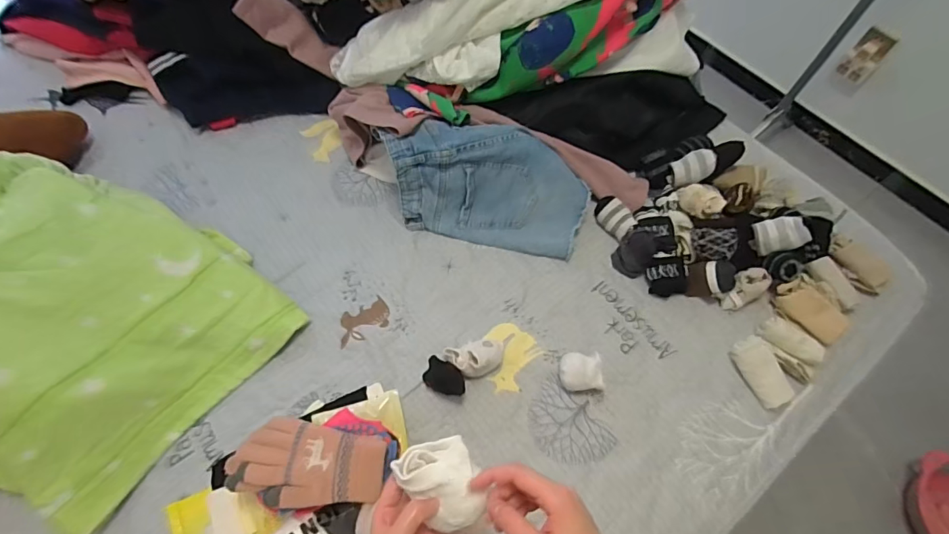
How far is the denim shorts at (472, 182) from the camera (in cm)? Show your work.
Edges: (387, 153), (589, 192)
Real size ≈ 37.8 cm
Size in pixels = √((589 - 387)² + (192 - 153)²) = 206 px
Focal length ≈ 470 px
Distance from the camera = focal length · real size / size in pixels = 470 · 37.8 / 206 = 86.2 cm
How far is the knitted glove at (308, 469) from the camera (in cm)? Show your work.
Edges: (226, 460), (379, 495)
Real size ≈ 20.6 cm
Size in pixels = √((379 - 226)² + (495 - 460)²) = 157 px
Distance from the camera = focal length · real size / size in pixels = 470 · 20.6 / 157 = 61.7 cm
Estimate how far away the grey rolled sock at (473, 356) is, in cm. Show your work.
Edges: (445, 360), (503, 343)
Real size ≈ 9.7 cm
Size in pixels = √((503 - 445)² + (360 - 343)²) = 60 px
Distance from the camera = focal length · real size / size in pixels = 470 · 9.7 / 60 = 76.0 cm
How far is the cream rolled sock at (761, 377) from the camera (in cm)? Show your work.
Edges: (742, 339), (781, 406)
Real size ≈ 12.5 cm
Size in pixels = √((781 - 742)² + (406 - 339)²) = 78 px
Distance from the camera = focal length · real size / size in pixels = 470 · 12.5 / 78 = 75.3 cm
